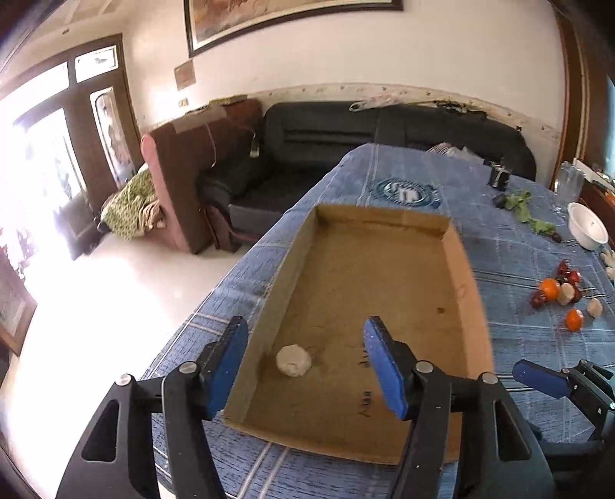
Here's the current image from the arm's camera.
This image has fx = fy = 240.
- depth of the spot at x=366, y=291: 25.5 centimetres.
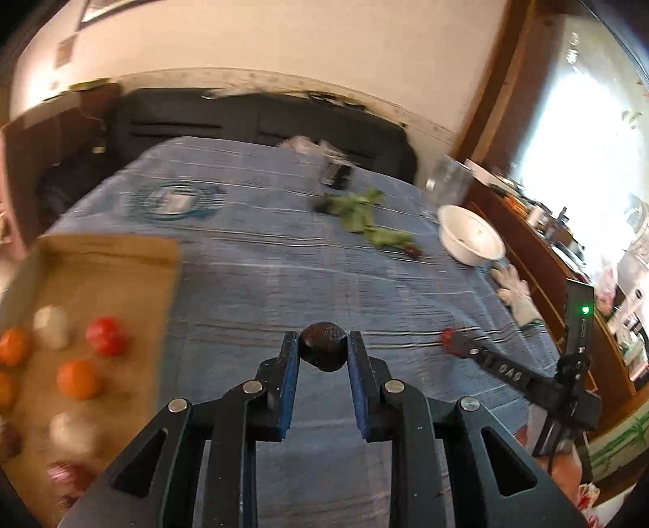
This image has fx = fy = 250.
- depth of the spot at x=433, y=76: 107.9 centimetres.
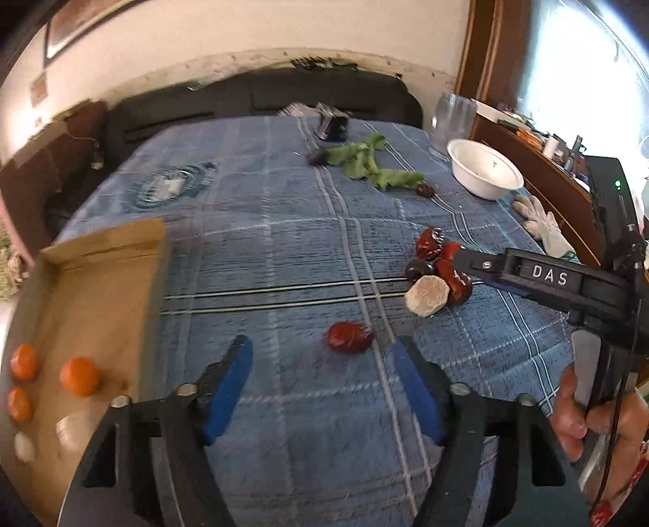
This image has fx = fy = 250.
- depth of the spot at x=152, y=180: 30.9 centimetres.
